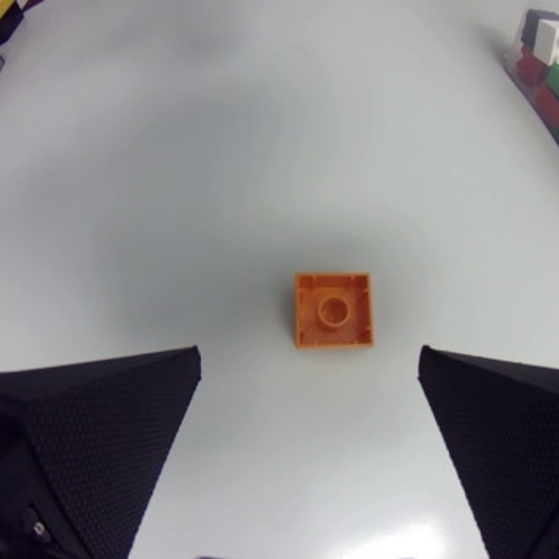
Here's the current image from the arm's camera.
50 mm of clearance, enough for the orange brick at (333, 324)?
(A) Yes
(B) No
(A) Yes
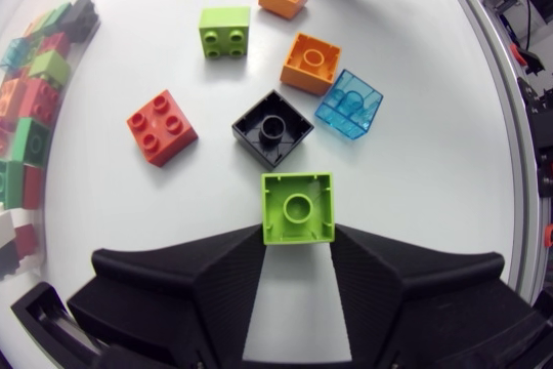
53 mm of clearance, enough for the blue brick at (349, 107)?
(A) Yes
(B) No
(A) Yes
